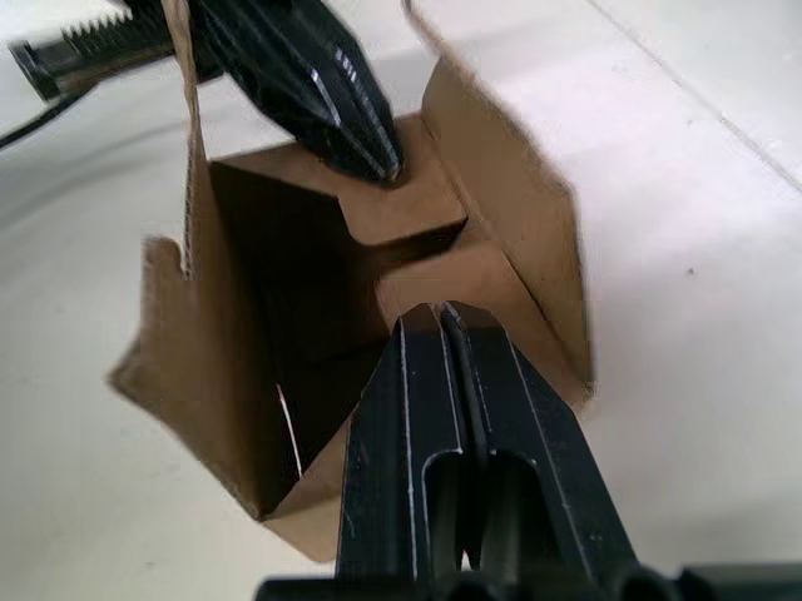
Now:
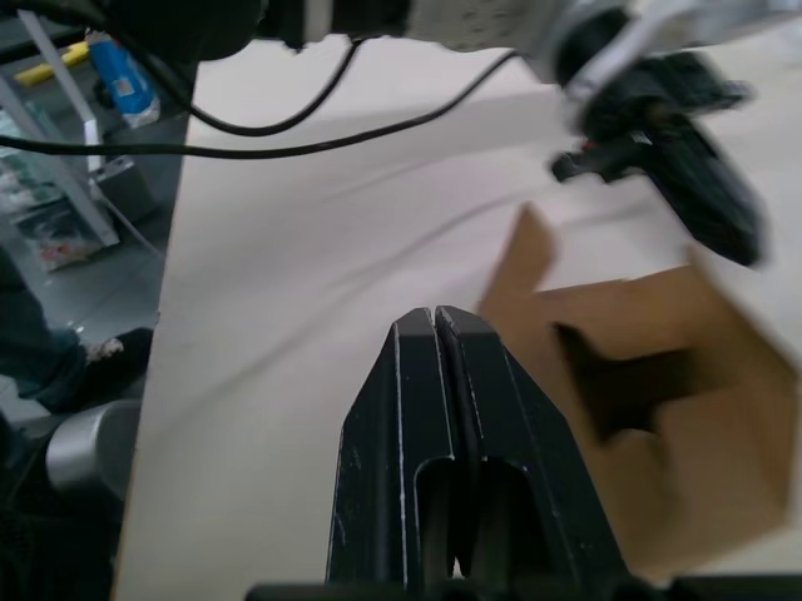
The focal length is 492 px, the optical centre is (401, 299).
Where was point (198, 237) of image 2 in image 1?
out of view
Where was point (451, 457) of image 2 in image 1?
on the gripper
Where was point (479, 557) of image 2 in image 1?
on the gripper
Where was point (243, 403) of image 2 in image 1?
out of view
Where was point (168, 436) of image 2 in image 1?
out of view
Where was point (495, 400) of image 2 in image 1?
on the gripper
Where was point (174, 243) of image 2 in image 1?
out of view
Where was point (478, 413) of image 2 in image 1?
on the gripper
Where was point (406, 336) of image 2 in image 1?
on the gripper
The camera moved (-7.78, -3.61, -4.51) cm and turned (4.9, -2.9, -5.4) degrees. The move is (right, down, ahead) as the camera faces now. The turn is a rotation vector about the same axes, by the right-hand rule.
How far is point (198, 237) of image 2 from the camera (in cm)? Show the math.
Same point in image 1: out of view, so can't triangulate
Depth ≈ 29.1 cm
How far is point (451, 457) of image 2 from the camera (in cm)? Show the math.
Same point in image 1: it moves with the camera, so can't triangulate
Depth ≈ 6.0 cm
